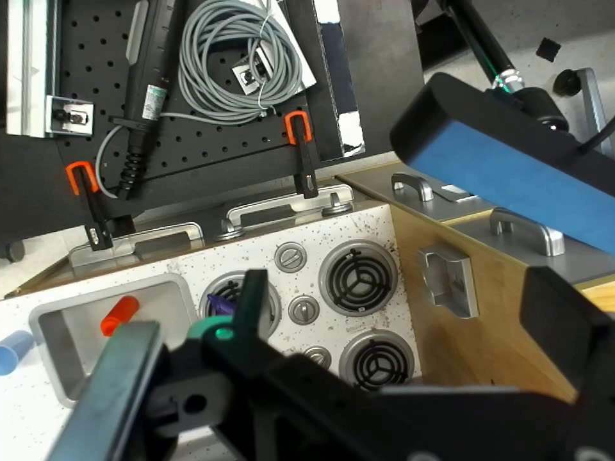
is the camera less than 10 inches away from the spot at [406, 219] no
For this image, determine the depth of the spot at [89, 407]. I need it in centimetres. The depth is 8.4 centimetres.
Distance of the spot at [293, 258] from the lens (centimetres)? That's 75.7 centimetres.
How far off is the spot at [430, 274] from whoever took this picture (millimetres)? Around 556 millimetres.
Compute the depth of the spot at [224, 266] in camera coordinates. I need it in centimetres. 75.3 centimetres.
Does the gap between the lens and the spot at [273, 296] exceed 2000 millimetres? no
